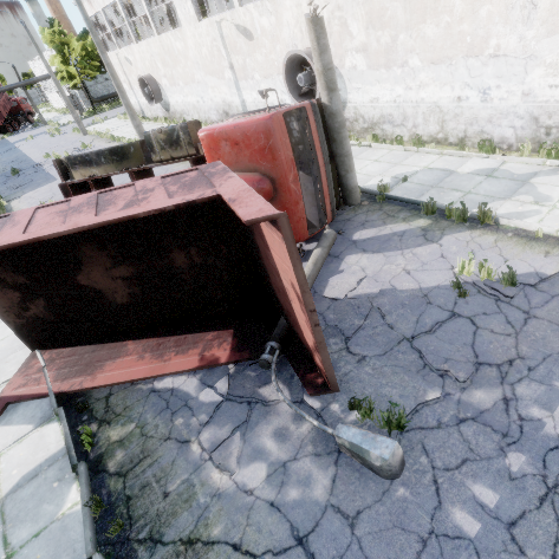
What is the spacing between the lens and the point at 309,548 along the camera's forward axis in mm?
4285

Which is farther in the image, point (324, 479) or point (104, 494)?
point (104, 494)

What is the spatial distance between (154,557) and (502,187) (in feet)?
33.1

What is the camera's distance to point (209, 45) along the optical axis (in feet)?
64.9

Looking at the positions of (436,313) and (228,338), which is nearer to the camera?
(436,313)

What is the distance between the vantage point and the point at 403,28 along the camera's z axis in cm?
1109

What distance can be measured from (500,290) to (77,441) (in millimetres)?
7569

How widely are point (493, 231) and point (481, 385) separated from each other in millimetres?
4080

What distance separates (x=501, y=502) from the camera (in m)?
4.03

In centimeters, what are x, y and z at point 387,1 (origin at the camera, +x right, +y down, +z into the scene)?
(329, -845, 1104)

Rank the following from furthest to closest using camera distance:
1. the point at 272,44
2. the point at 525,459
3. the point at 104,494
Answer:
1. the point at 272,44
2. the point at 104,494
3. the point at 525,459

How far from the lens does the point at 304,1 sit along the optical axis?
13.5m

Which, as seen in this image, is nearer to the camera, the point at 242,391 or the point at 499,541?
the point at 499,541

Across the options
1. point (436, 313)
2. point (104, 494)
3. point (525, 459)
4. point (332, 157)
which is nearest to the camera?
point (525, 459)

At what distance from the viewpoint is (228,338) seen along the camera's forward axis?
23.9 feet

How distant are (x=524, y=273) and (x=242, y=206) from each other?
5349mm

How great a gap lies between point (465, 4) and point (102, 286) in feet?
37.0

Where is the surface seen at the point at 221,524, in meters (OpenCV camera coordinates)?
(-0.69, 2.99, 4.79)

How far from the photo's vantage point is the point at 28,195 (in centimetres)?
2165

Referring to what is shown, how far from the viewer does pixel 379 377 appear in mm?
5735

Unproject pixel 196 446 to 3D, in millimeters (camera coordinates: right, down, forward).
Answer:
(-1200, 2461, 5783)

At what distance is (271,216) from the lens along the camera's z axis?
401 cm

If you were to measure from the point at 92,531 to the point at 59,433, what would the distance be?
2218mm
